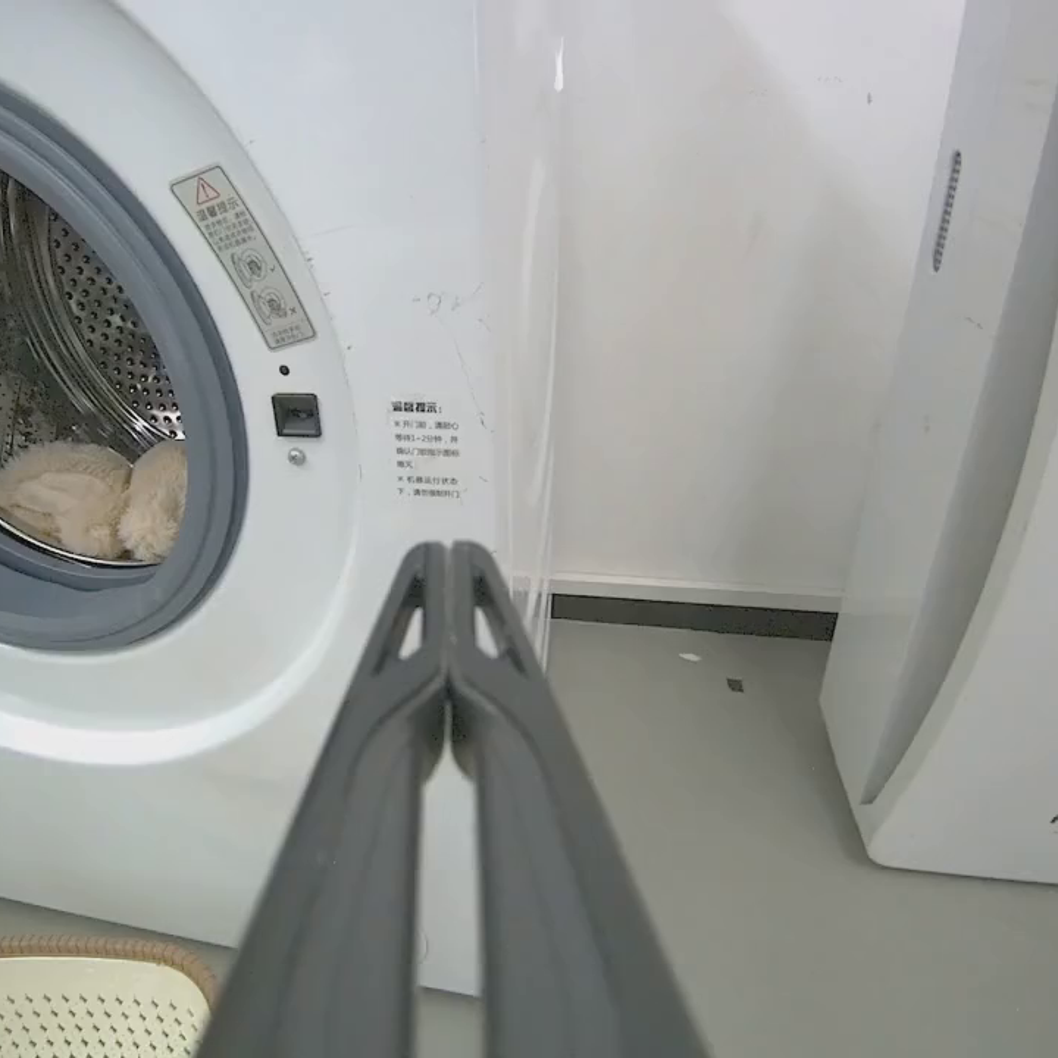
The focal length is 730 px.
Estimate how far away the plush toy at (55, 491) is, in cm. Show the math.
Actual size ≈ 8.1 cm
Edges: (50, 543), (60, 442)
Apparent size = √((60 - 50)² + (543 - 442)²) = 101 px
Distance from the camera = focal length · actual size / apparent size = 730 · 8.1 / 101 = 58.5 cm
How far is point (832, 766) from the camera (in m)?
0.738
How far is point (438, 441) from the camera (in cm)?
32.1
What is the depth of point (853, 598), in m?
0.674
